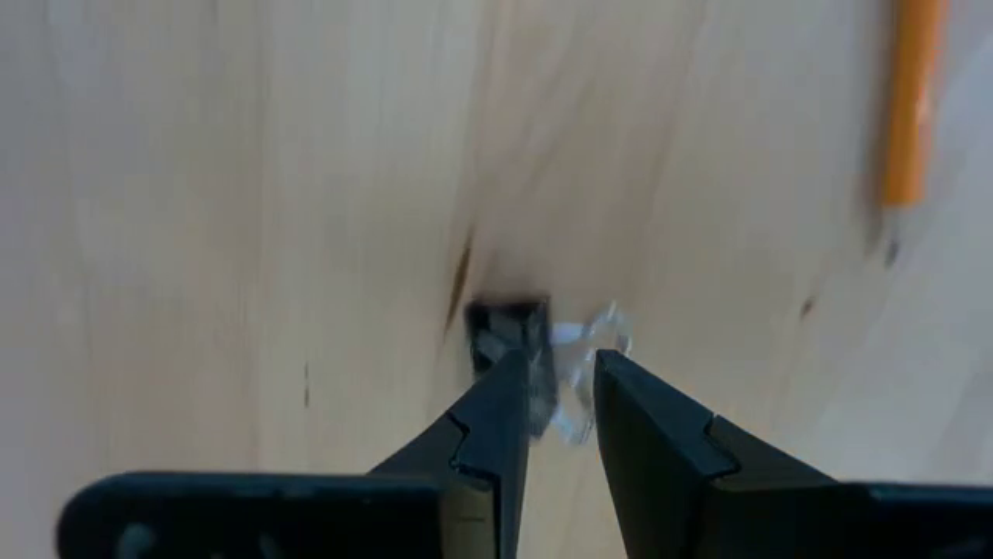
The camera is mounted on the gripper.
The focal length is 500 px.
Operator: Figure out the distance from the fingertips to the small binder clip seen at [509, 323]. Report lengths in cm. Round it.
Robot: 2 centimeters
